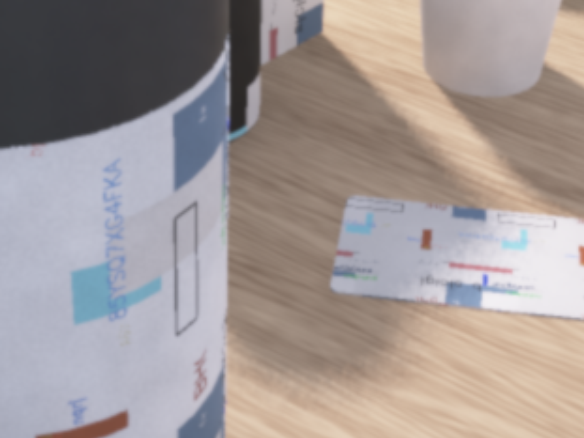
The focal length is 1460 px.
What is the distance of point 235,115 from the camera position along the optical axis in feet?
1.713

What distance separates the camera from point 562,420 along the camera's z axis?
42.1cm

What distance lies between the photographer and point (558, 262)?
480 mm

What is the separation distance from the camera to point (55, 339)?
0.271m
